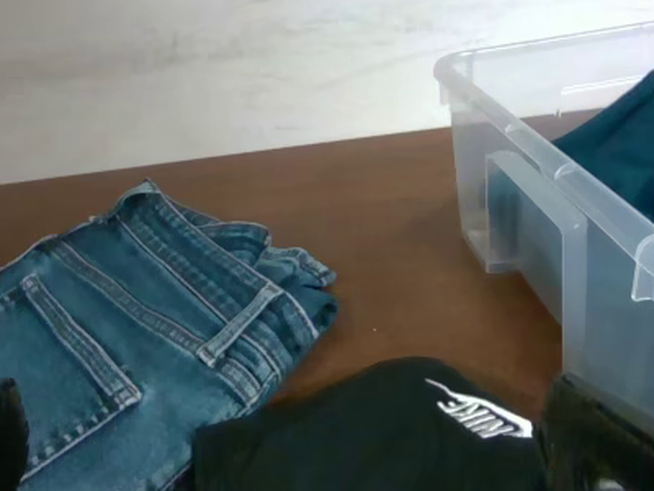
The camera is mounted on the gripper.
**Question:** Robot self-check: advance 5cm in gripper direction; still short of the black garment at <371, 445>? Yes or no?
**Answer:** Yes.

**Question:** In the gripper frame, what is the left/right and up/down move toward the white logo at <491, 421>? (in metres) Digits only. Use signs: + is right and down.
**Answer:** (0.085, 0.101)

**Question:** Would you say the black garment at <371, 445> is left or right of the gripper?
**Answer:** right

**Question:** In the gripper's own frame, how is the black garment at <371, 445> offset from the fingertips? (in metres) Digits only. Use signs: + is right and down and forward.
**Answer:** (0.037, 0.115, 0.089)

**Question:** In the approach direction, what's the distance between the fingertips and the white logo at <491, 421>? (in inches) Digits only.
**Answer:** 3.5

